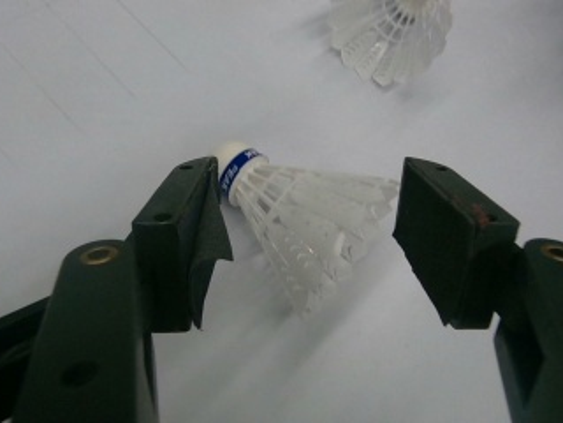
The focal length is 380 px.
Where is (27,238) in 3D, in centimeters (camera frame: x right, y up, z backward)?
(-10.4, -1.1, -15.9)

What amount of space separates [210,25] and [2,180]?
12.9 cm

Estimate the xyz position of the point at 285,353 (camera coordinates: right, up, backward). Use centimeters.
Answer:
(0.2, -6.0, -16.1)

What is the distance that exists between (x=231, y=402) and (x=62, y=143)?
0.443 ft

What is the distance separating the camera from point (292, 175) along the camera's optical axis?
15.2cm

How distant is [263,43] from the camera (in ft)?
0.703

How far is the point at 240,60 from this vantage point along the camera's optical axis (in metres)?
0.207

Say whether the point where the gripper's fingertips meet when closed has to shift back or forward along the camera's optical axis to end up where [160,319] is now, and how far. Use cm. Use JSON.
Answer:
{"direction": "back", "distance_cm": 2.6}

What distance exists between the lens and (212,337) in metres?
0.158

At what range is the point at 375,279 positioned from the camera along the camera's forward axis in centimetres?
17.9

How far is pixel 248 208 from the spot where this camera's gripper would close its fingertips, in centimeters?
5.3

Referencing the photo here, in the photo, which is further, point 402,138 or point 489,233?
point 402,138

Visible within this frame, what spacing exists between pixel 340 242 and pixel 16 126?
0.155 m

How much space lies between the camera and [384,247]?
0.185 meters

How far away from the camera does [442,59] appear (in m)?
0.234

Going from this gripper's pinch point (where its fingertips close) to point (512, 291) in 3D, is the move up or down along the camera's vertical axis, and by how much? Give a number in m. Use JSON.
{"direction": "down", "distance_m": 0.021}

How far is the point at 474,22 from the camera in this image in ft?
0.821

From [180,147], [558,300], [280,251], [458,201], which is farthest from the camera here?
[180,147]

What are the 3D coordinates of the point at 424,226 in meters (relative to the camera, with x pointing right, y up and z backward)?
(0.037, -0.004, -0.097)

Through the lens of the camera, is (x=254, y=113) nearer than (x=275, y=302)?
No

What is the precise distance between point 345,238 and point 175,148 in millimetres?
101

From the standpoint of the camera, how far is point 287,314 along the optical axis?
167 mm

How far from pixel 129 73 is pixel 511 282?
189mm

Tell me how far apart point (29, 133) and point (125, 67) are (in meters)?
0.055

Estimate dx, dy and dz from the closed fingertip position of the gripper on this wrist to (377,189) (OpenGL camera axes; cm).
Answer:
(2.6, 0.3, -2.4)

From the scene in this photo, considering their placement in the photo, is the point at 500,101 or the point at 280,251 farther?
the point at 500,101

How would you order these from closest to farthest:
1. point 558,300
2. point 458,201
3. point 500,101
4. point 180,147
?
1. point 558,300
2. point 458,201
3. point 180,147
4. point 500,101
